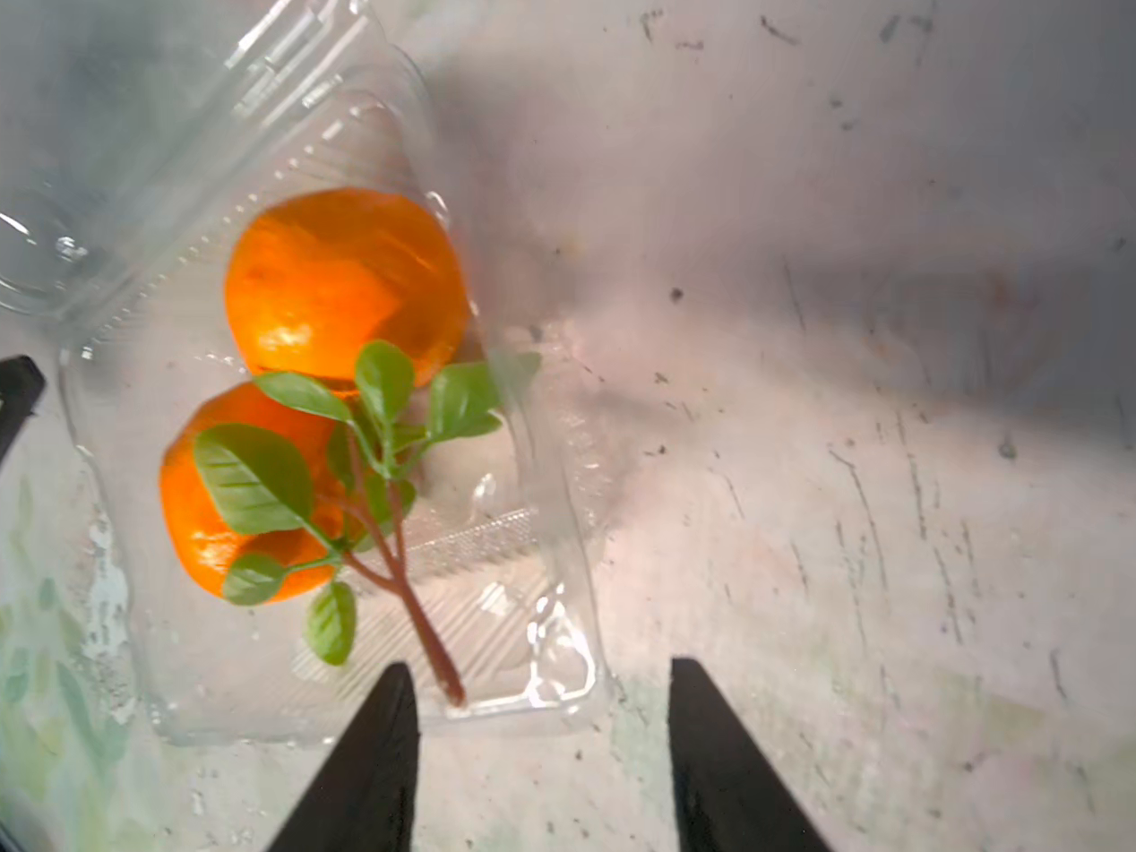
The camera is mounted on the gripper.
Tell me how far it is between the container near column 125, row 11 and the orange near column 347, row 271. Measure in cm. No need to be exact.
approx. 22 cm
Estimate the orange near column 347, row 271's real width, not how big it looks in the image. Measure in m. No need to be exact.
approx. 0.05 m
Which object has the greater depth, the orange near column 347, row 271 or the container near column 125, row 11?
the container
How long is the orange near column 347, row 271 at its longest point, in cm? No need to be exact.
approx. 6 cm
